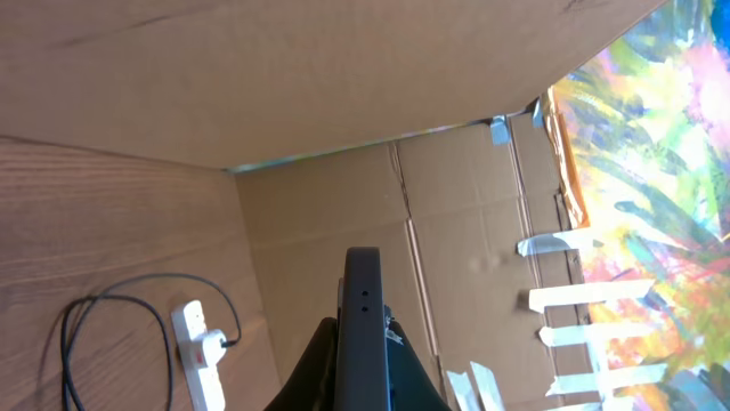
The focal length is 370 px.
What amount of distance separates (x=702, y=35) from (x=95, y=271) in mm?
1390

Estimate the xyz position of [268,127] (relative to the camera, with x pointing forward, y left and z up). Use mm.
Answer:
(609, 160, 130)

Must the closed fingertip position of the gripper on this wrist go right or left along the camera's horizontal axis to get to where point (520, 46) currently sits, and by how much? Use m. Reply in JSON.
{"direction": "right", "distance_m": 0.197}

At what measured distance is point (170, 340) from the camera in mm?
589

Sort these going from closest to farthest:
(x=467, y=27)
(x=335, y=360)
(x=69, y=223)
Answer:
(x=335, y=360)
(x=467, y=27)
(x=69, y=223)

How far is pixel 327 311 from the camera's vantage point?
3.261 feet

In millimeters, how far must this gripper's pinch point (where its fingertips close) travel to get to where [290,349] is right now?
996

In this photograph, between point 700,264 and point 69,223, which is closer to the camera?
point 69,223

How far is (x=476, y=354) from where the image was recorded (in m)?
0.978

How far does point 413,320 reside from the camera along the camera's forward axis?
0.983 m

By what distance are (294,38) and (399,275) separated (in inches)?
29.46

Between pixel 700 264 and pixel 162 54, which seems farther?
pixel 700 264

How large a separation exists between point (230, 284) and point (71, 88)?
591mm

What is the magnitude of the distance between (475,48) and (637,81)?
2.487 ft

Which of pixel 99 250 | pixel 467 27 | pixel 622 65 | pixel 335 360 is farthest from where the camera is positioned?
pixel 622 65

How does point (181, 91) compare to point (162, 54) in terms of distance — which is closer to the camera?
point (162, 54)

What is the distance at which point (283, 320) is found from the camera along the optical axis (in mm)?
1001

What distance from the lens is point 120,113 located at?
1.332 ft

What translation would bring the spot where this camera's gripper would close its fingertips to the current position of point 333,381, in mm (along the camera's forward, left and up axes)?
(-22, 6, -1)

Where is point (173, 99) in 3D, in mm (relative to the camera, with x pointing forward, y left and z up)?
(406, 212, 117)

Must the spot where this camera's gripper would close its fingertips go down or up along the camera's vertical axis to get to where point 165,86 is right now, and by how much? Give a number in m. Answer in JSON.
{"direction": "up", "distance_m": 0.152}

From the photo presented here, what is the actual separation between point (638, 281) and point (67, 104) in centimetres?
119.3

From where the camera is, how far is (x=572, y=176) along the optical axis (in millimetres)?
940

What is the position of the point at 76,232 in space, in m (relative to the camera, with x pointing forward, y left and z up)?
(0.455, 0.359, -0.032)

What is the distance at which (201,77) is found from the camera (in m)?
0.362

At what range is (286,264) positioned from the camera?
0.995 meters

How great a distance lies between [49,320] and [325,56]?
408 millimetres
